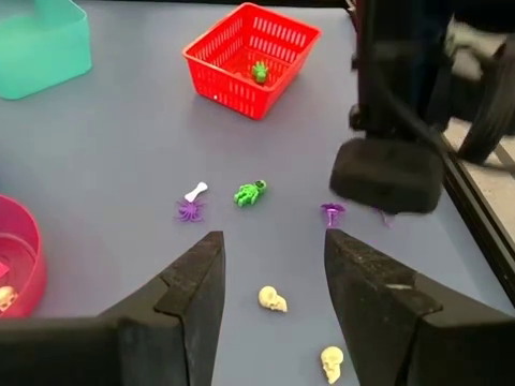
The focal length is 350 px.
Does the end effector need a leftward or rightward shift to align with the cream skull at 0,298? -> Left
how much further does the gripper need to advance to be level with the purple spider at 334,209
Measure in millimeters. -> 221 millimeters
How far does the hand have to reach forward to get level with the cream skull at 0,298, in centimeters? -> 11.6 centimeters
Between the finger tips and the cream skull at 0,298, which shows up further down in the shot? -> The cream skull at 0,298
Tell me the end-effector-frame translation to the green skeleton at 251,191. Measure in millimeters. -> 1 millimeter to the right / 63 millimeters down / 222 millimeters forward
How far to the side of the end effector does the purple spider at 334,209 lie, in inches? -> 3.2 inches to the right
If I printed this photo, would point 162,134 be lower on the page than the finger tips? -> No
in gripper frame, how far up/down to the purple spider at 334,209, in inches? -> 3.2 inches down
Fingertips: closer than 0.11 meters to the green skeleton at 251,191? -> No
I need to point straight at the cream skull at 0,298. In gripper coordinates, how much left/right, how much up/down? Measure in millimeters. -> 185 millimeters to the left / 107 millimeters down
